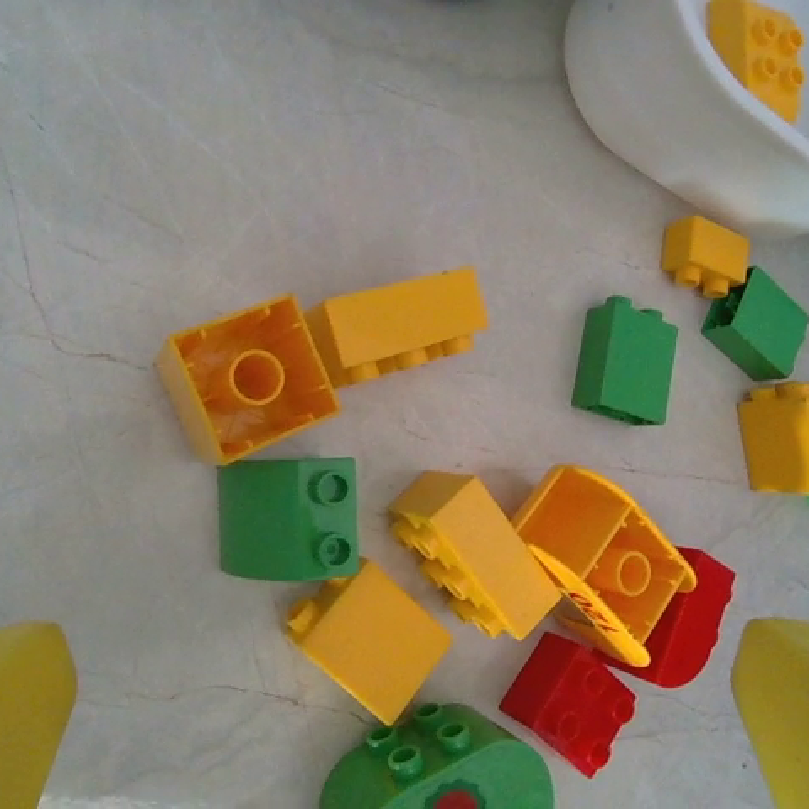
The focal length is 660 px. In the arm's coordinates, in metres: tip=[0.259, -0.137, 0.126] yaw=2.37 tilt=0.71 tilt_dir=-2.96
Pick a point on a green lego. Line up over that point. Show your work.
Green lego: at (445, 759)
Going straight down, the gripper lands at: (240, 573)
Gap right in the image ≈ 0.054 m
Gap up in the image ≈ -0.053 m
Image right, in the arm's axes = (cos(yaw), sin(yaw)) = (cos(2.37), sin(2.37)) = (-0.717, 0.697)
Image up, in the arm's axes = (-sin(yaw), cos(yaw)) = (-0.697, -0.717)
Move = gap right × image right + gap up × image up = 0.054 × (-0.717, 0.697) + (-0.053) × (-0.697, -0.717) = (-0.002, 0.076) m
Target = tip + move = (0.259, -0.137) + (-0.002, 0.076) = (0.257, -0.061) m
Distance to move = √((-0.002)² + 0.076²) = 0.076 m
Lined up before the move (within 0.02 m)? 0.076 ≥ 0.02, so no
